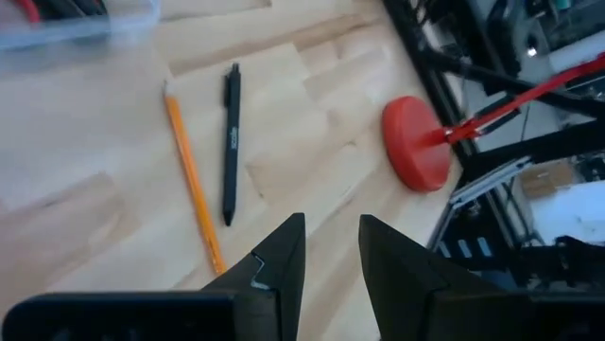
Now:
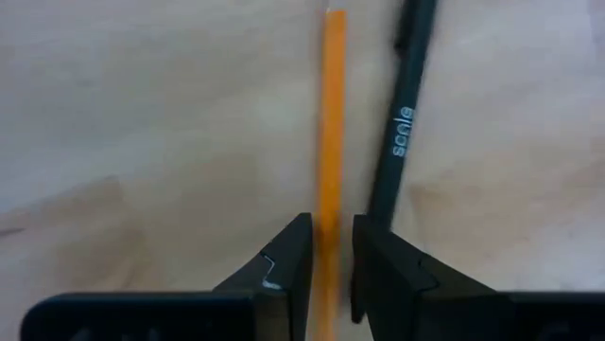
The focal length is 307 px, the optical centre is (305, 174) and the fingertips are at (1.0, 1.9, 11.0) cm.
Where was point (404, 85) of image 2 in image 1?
[231, 120]
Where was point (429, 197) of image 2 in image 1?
[254, 167]
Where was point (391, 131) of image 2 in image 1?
[229, 138]
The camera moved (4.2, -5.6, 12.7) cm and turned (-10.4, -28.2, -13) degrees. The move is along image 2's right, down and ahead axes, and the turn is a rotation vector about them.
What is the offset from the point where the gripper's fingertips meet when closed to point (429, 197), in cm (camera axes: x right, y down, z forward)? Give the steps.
In image 1: (254, 167)
Lens distortion: small
Corrected for the turn = (254, 167) rotated by (10.4, 28.2, 13) degrees = (419, 114)
Shift in y = 114 - 197 = -83 px
Pixels from centre = 114 - 174 = -60 px
Depth = (focal length · move down - pixels from centre · move ahead) / shift = (307 · (-5.6) - (-60) · 12.7) / (-83) = (-1719.2 - (-762)) / (-83) = -957.2 / (-83) = 11.5 cm
Right of the camera = (x - centre x) · depth / focal length = (429 - 305) · 11.5 / 307 = 4.6 cm
Down from the camera = (y - centre y) · depth / focal length = (197 - 174) · 11.5 / 307 = 0.9 cm
Offset = (right, down, depth) - fingertips = (4.6, 0.9, 11.5) - (1.0, 1.9, 11.0) = (3.6, -1.0, 0.5) cm
Between the fingers? maybe
